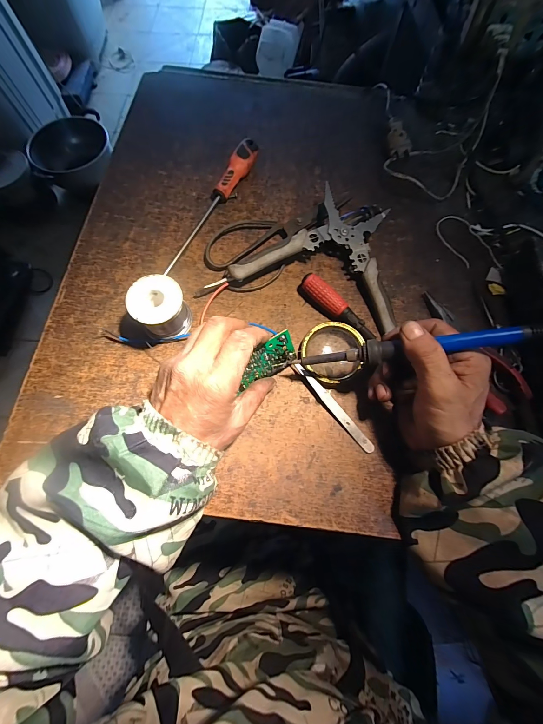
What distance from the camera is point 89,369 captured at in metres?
0.314

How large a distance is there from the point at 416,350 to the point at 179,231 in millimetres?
308

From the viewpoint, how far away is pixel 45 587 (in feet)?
0.673

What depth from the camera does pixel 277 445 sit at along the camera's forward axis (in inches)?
11.75

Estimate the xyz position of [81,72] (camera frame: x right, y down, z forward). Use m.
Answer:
(-1.120, -1.705, 1.759)

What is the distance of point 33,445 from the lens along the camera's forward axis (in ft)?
0.946

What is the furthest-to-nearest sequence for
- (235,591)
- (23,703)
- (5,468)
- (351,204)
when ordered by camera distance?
(235,591) > (351,204) > (5,468) > (23,703)

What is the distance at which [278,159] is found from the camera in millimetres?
423

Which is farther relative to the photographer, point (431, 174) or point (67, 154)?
point (67, 154)

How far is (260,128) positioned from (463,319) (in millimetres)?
390

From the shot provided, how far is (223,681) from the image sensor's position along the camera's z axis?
0.962 ft

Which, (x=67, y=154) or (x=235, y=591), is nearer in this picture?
(x=235, y=591)

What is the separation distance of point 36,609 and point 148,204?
412 mm

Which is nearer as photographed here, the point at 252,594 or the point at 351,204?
the point at 351,204

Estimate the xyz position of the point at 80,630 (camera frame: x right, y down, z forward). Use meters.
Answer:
(-0.134, 0.188, 0.209)

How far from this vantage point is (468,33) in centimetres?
35.3

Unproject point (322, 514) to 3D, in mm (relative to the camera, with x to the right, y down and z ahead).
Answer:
(48, 143, 280)

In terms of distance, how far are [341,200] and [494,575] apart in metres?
0.415

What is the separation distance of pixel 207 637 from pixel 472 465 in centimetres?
42.2

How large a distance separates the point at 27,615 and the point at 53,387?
0.618 feet

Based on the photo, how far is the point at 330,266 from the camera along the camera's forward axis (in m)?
0.367

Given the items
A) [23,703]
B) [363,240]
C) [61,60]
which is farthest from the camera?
[61,60]

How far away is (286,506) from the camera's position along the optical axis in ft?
0.923
